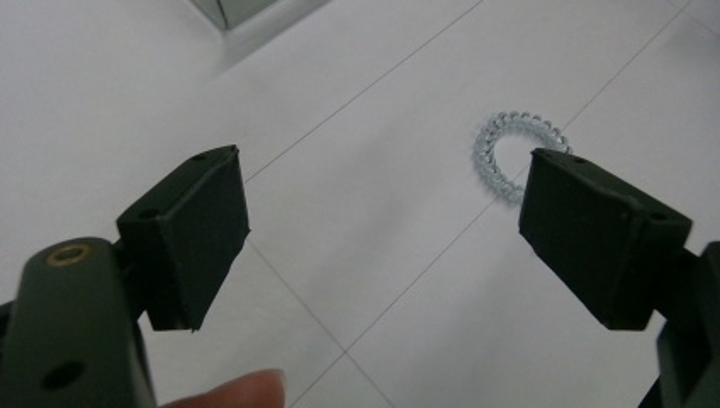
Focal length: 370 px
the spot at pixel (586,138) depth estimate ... 207 mm
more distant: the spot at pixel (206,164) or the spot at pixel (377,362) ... The spot at pixel (377,362)
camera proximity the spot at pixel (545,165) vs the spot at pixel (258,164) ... The spot at pixel (545,165)
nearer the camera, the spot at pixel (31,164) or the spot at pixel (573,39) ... The spot at pixel (31,164)
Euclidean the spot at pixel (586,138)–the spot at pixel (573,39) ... 69 mm
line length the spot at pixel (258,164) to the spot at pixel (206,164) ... 100 mm
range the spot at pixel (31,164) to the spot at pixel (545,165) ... 226 mm
